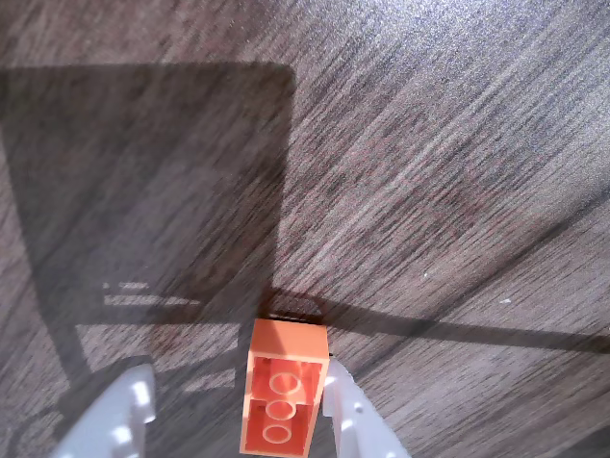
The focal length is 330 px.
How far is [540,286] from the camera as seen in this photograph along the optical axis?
3.16 inches

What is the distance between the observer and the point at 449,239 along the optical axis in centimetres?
7.6

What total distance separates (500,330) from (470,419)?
3.1 centimetres

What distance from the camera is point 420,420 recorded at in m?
0.10

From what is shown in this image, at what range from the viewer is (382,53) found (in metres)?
0.06

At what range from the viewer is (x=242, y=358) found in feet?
0.29

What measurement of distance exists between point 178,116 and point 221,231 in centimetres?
2.6

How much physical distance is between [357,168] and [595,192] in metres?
0.05

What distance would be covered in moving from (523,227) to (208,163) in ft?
0.22

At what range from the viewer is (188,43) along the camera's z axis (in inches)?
2.50

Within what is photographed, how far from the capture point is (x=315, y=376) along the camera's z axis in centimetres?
7.9

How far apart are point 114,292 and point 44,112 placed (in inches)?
1.75

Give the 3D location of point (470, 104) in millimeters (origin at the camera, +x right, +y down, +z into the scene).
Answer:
(30, -23, 67)

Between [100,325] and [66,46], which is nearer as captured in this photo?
[66,46]

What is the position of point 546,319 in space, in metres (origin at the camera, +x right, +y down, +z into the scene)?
(0.057, 0.022, 0.084)

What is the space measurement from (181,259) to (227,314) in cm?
1.9

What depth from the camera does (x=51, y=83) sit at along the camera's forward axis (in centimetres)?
6.6

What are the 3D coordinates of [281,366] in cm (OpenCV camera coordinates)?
(-0.6, 3.3, 7.9)

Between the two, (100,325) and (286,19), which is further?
(100,325)

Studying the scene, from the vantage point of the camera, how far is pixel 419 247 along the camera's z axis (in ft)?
0.25
